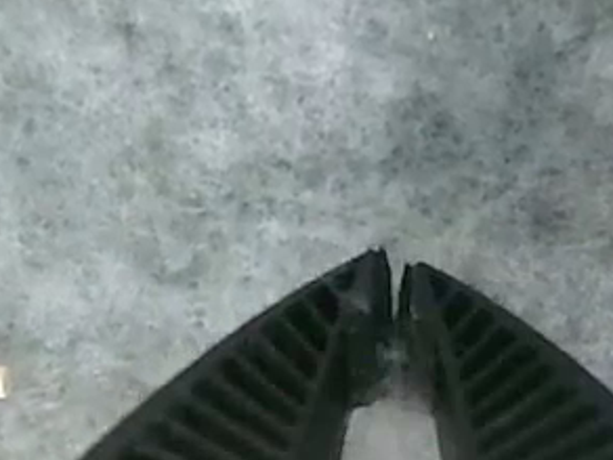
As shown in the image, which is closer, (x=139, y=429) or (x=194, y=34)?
(x=139, y=429)

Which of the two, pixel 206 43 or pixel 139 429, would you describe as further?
pixel 206 43

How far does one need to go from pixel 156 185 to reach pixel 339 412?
0.043 m

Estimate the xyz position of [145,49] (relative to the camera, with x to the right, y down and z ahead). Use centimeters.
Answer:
(-2.1, -2.4, 13.0)

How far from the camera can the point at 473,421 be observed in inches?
3.91

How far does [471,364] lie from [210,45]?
0.055 m

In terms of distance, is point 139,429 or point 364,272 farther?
point 364,272

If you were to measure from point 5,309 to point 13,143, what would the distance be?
0.081 feet

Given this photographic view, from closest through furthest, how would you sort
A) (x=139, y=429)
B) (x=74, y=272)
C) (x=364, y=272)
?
(x=139, y=429) → (x=364, y=272) → (x=74, y=272)

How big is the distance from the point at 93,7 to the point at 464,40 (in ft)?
0.161

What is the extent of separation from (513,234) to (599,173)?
1.5 cm

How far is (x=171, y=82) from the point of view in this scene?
0.430ft

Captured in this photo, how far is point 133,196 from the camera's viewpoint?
137 mm

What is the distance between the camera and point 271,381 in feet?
0.359

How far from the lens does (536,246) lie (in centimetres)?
13.0

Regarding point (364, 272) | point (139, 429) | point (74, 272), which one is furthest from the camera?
point (74, 272)

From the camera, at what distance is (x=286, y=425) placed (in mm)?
101

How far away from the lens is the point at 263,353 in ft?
0.363

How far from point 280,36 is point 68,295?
0.160 ft

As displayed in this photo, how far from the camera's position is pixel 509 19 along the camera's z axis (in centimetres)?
12.0

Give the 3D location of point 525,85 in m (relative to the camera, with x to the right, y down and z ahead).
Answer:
(0.029, -0.019, 0.123)

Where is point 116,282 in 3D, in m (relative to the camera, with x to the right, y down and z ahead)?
(-0.026, 0.007, 0.142)

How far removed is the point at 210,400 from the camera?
105 mm
